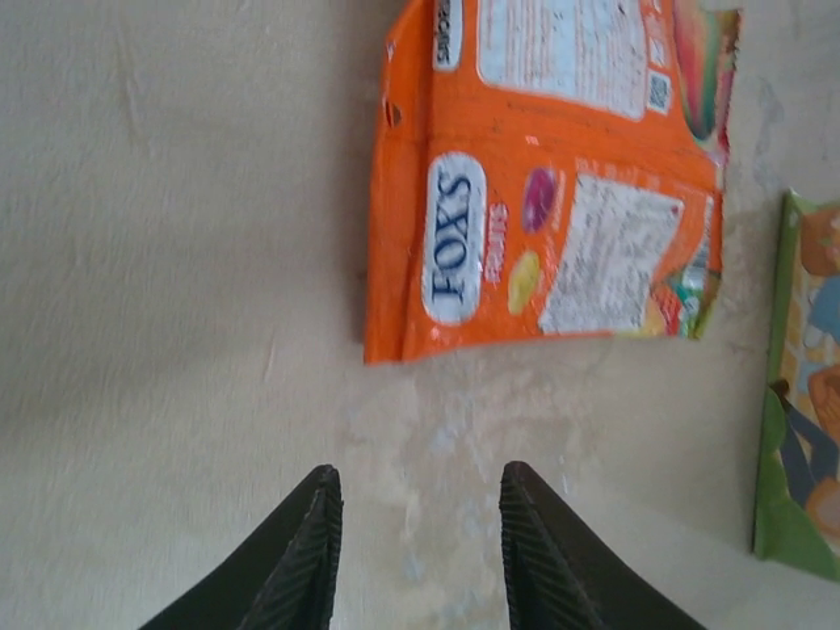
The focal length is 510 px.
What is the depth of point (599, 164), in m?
0.153
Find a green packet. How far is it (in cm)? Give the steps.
Pixel: (797, 498)
Opposite edges: (796, 194), (796, 566)
Span in the image = 566 - 194 = 372 px
Actual span ≈ 19.9 cm
Depth = focal length × actual span / span in the image = 510 × 19.9 / 372 = 27.3 cm
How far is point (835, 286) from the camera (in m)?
0.248
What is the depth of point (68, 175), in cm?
10.4
